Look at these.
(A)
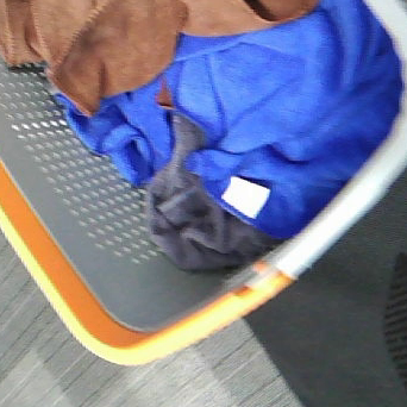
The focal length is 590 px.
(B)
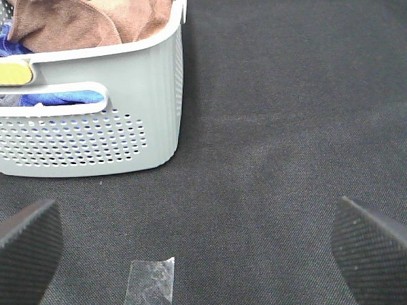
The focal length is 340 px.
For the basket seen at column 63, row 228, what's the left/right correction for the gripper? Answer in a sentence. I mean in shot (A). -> Seen from the wrist camera, the basket seen at column 63, row 228 is offset from the fingertips by 0.058 meters to the left.
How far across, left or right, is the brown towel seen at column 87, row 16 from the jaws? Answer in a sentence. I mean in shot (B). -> The side offset from the fingertips to the brown towel seen at column 87, row 16 works out to 0.139 meters to the left.
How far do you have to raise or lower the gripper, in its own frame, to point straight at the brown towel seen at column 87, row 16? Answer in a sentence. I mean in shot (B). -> The gripper's vertical error to the brown towel seen at column 87, row 16, expressed in its own frame, is 0.053 meters up.
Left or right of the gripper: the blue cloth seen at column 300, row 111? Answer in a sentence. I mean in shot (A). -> Compared with the jaws, the blue cloth seen at column 300, row 111 is off to the right.
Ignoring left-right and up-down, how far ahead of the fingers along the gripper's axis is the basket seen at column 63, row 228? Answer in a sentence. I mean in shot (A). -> The axial distance from the jaws to the basket seen at column 63, row 228 is 0.248 meters.
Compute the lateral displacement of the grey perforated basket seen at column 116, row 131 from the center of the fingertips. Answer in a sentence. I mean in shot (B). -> Taken left-right from the claw, the grey perforated basket seen at column 116, row 131 is located 0.080 meters to the left.
